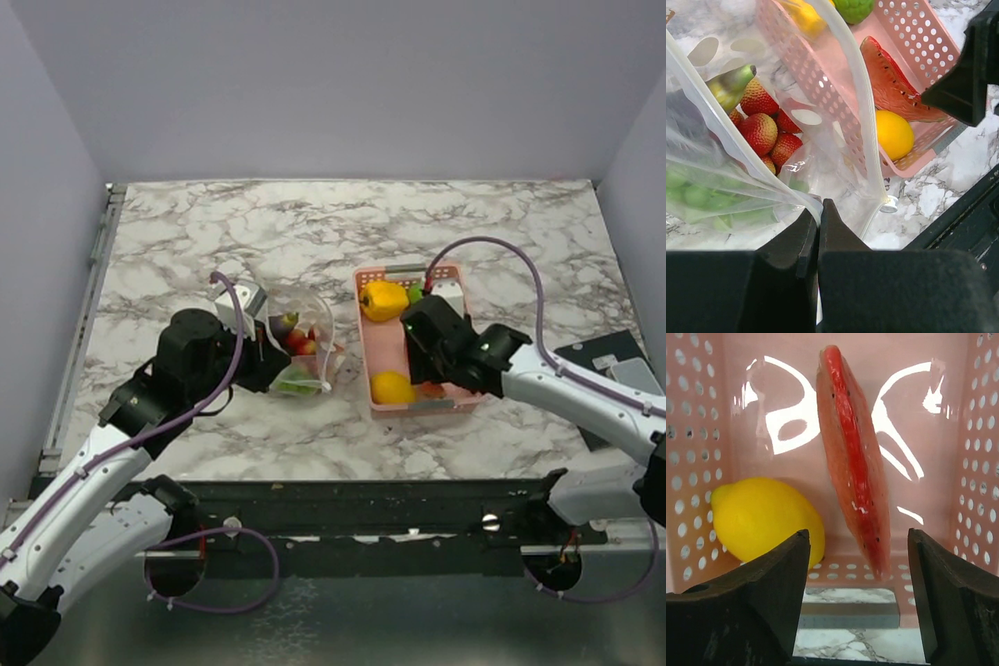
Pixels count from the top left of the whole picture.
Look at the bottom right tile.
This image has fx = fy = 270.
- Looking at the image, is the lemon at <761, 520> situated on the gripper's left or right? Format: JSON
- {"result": "left"}
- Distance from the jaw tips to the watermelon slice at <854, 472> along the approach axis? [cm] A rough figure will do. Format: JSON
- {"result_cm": 5}
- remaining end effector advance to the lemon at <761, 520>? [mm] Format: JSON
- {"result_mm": 24}
